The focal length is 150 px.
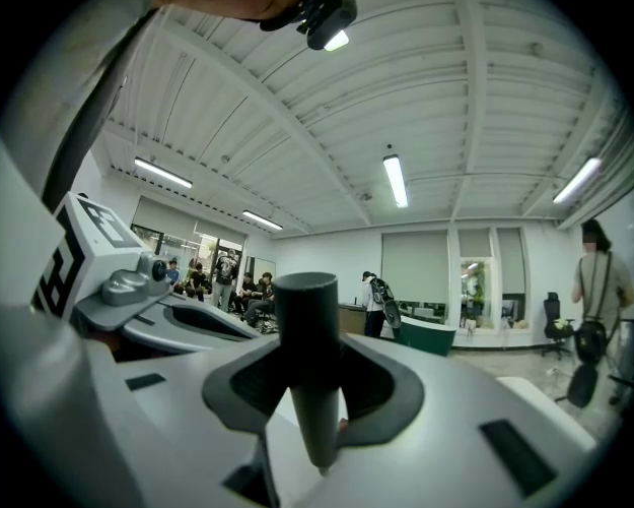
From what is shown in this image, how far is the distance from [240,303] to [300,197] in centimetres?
307.7

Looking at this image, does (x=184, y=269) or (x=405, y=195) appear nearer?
(x=405, y=195)

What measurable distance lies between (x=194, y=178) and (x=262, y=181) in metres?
1.539

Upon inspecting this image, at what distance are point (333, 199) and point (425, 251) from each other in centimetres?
239.8

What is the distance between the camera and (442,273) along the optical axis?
9.087 feet

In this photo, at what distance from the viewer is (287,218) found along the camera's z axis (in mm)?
3968

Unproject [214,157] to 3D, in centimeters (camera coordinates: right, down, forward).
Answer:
(-170.6, -161.5, 204.7)

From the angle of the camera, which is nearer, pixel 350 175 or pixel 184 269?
pixel 350 175

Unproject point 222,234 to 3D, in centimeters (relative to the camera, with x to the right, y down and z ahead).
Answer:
(-299.4, -64.2, 440.3)

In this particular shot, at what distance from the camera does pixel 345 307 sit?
3.126m

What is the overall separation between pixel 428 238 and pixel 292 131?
3443 millimetres

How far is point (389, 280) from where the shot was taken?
3.418m

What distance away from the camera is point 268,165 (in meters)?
2.262

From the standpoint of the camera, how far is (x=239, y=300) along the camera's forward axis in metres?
3.738

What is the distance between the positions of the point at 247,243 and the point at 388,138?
468.4 cm

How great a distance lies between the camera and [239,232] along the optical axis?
4825 millimetres

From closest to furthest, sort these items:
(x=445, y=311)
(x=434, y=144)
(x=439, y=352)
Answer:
1. (x=434, y=144)
2. (x=439, y=352)
3. (x=445, y=311)

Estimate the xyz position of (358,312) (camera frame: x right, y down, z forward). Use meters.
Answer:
(0.855, 1.196, 2.964)

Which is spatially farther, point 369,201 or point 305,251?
point 305,251

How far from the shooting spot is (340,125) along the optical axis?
1.492m

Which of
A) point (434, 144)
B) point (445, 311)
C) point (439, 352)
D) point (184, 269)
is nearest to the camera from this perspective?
point (434, 144)

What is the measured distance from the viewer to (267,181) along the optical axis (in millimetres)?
2695

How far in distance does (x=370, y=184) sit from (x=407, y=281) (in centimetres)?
227.9
